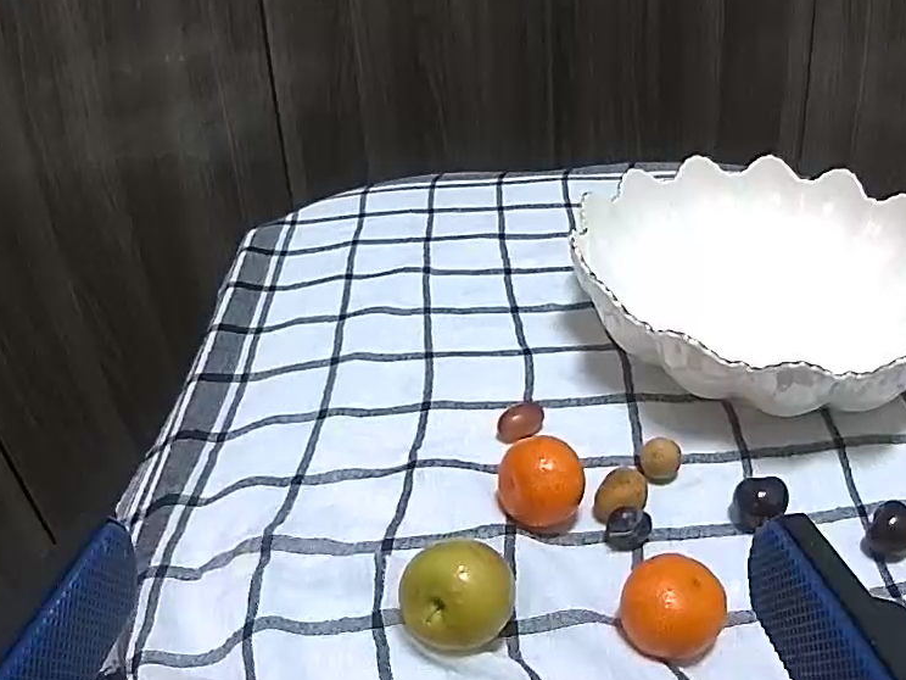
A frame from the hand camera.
> How wide is the green apple, for grasping purposes, in inches? Number only.
1.8
> The orange near (x=670, y=602) is how far from the camera, in inches? Number only.
10.7
> In three-dimensional space, how far apart are the green apple near (x=453, y=591) and the orange near (x=670, y=602), in inches? Number only.
3.4
